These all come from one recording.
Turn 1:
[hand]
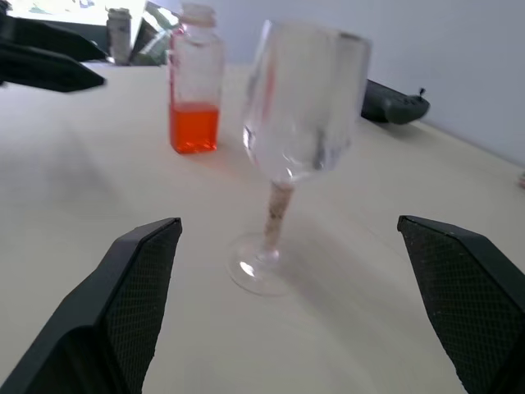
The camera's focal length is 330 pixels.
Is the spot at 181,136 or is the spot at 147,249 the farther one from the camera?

spot at 181,136

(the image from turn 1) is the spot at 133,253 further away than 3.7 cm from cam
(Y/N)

Y

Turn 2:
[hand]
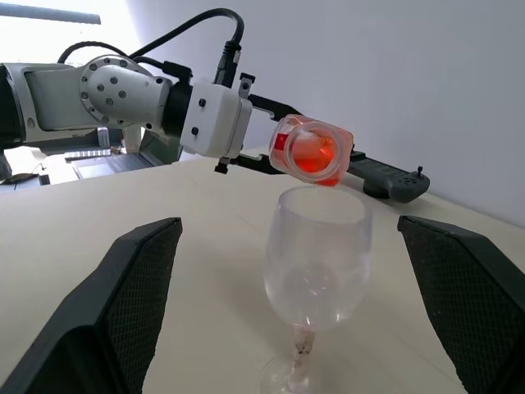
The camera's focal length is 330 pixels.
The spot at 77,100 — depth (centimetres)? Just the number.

26.4

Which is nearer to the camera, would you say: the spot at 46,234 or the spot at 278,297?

spot at 278,297

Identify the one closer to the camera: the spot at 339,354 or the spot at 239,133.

spot at 239,133

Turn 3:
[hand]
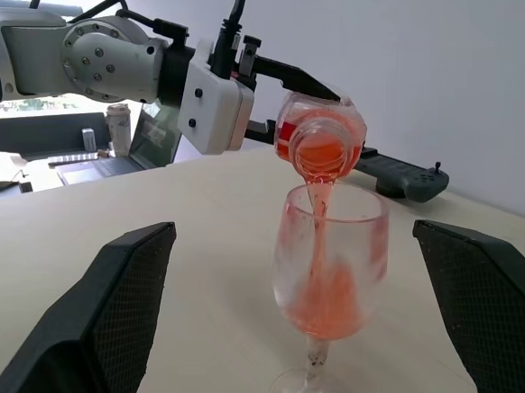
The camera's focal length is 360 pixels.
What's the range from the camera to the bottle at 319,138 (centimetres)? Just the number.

22.7

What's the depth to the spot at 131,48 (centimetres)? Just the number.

24.9

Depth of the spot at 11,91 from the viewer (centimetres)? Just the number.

24.2

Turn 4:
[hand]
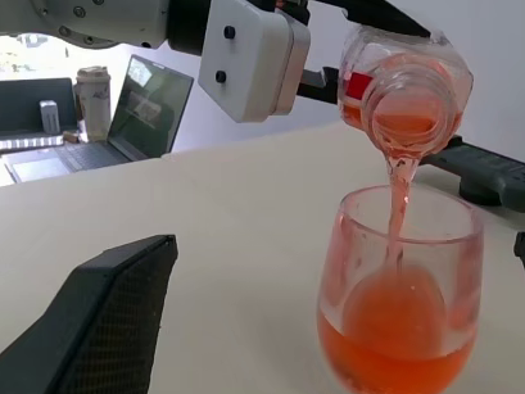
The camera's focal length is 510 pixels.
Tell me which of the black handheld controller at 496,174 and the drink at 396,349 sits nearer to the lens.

drink

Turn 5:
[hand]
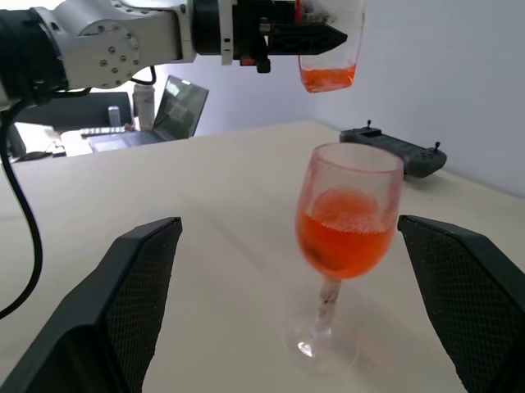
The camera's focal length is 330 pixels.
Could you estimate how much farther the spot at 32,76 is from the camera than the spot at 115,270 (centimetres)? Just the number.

17.1

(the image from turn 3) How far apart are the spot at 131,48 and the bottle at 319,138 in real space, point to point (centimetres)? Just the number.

14.8

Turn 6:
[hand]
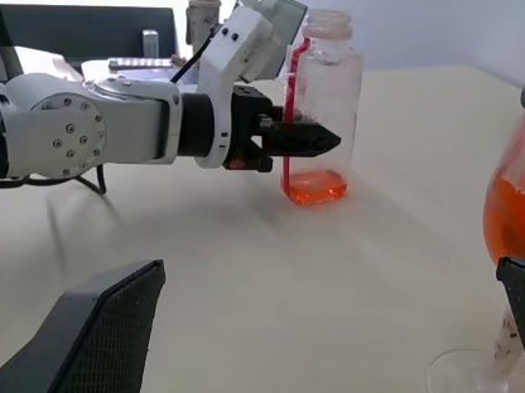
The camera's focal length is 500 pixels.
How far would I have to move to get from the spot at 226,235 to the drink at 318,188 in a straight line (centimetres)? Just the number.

10.0

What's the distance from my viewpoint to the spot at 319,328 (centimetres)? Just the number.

31.2

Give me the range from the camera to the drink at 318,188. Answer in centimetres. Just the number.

44.6

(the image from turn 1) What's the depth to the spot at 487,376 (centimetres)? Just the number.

6.5

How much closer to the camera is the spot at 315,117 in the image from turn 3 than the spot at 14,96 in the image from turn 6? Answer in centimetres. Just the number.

8.2

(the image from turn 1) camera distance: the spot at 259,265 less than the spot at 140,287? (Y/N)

N

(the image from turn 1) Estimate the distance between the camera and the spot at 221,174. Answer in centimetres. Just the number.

37.0

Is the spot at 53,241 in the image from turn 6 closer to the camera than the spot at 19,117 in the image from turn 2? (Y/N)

N

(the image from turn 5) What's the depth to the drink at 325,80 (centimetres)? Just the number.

32.3

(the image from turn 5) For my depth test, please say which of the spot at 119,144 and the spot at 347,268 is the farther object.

spot at 119,144

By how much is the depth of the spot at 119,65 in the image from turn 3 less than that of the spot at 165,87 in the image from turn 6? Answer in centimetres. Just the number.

12.0

